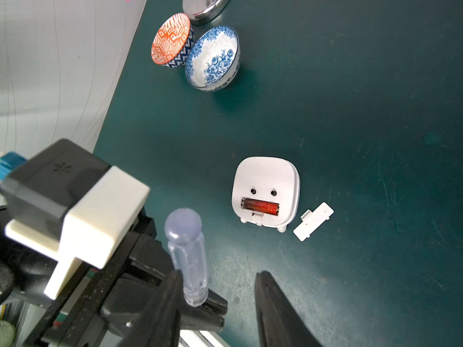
side-to-side offset of the blue floral bowl at <212, 62> from fingertips
Reply in plain English.
My estimate is 0.5 centimetres to the left.

How far must the end effector move forward until its tips are level with the blue floral bowl at <212, 62>? Reply in plain English.
Approximately 37.7 centimetres.

With respect to the gripper, is the red-orange battery located on the left or on the right? Reply in plain English.
From what I can see, right.

In the direction the gripper is pointing, how far off is the red-orange battery? Reply in plain English.
17.1 centimetres along the approach axis.

